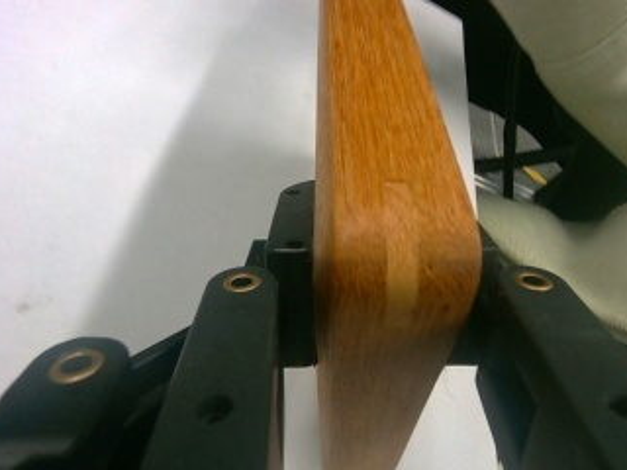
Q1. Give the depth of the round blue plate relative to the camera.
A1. I can't find the round blue plate in this picture.

